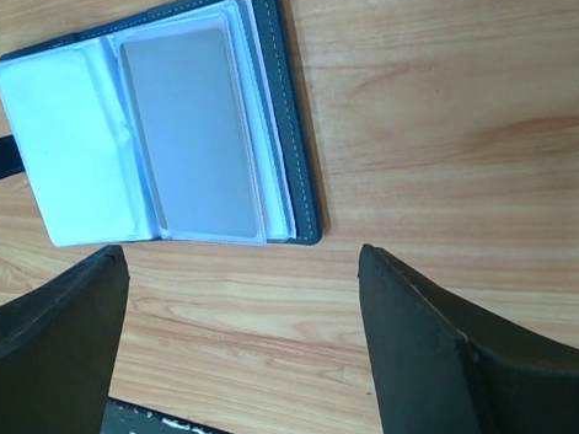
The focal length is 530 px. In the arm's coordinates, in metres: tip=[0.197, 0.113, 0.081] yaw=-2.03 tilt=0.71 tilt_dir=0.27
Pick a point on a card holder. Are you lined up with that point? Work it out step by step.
Card holder: pixel (156, 137)
Going straight down, the gripper lands at: (315, 186)
Gap right in the image ≈ -0.072 m
Gap up in the image ≈ 0.012 m
Image right, in the arm's axes = (cos(yaw), sin(yaw)) = (cos(-2.03), sin(-2.03)) = (-0.443, -0.896)
Image up, in the arm's axes = (-sin(yaw), cos(yaw)) = (0.896, -0.443)
Move = gap right × image right + gap up × image up = -0.072 × (-0.443, -0.896) + 0.012 × (0.896, -0.443) = (0.043, 0.059) m
New position = tip + move = (0.197, 0.113) + (0.043, 0.059) = (0.240, 0.172) m
Length of the move = √(0.043² + 0.059²) = 0.073 m
Lined up (within 0.02 m)? 0.073 ≥ 0.02, so no
